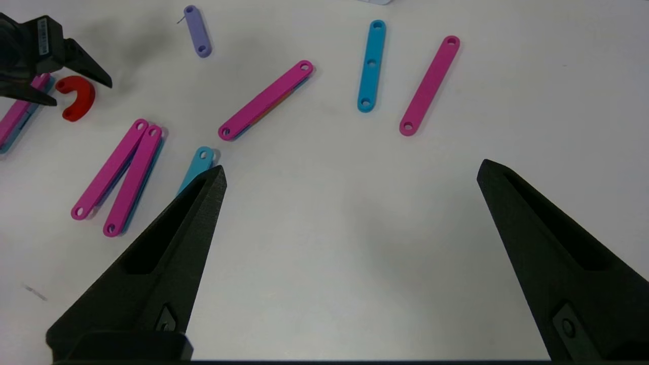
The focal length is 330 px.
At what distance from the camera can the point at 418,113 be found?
33.1cm

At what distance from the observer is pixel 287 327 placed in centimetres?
29.0

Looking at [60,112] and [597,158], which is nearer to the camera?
[597,158]

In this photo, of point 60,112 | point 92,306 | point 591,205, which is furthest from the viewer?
point 60,112

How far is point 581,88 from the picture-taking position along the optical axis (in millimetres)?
321

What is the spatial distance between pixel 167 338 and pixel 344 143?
0.957 feet

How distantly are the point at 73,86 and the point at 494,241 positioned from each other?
0.52 m

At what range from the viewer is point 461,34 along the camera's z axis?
361mm

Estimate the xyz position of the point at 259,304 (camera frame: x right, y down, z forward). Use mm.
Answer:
(-62, 108, 300)

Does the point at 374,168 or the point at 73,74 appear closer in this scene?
the point at 374,168

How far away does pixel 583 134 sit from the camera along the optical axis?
12.07 inches

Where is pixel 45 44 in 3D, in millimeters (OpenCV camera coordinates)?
(-282, -143, 329)

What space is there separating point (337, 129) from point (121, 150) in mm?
242

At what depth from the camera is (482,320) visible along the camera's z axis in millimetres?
269

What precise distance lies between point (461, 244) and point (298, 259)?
148 mm

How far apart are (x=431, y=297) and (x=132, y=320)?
0.26 meters

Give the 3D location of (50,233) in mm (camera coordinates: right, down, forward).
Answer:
(-304, 52, 360)

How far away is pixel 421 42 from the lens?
14.43 inches

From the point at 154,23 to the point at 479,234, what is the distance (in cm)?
47.5

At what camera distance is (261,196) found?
336 mm

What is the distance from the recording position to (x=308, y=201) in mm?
326

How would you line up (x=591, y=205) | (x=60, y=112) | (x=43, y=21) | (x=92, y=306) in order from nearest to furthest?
(x=92, y=306)
(x=591, y=205)
(x=43, y=21)
(x=60, y=112)

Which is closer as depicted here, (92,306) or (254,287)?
(92,306)
